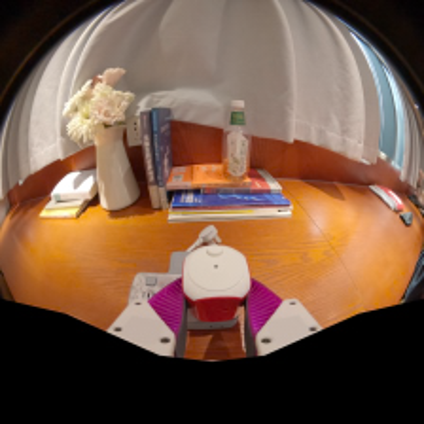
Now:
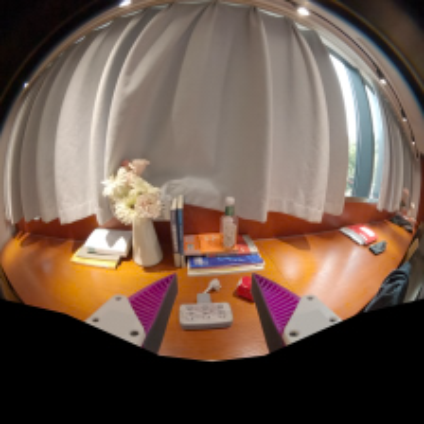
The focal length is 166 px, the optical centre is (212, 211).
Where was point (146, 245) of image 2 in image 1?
[112, 176]
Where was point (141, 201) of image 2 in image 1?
[98, 105]
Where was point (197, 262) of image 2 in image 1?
[185, 199]
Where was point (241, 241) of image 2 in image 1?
[255, 175]
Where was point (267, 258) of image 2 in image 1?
[295, 201]
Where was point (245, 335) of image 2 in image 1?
hidden
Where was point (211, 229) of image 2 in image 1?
[211, 159]
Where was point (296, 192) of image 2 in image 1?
[327, 117]
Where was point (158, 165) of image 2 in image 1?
[140, 79]
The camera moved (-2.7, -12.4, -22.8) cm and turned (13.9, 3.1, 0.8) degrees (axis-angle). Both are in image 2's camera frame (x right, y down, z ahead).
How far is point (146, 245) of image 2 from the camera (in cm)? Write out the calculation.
Match in image 1: (112, 176)
Lens distortion: too large to triangulate
Depth: about 58.3 cm
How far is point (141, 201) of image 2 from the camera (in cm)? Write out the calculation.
Match in image 1: (98, 105)
Lens distortion: too large to triangulate
Depth: about 47.9 cm
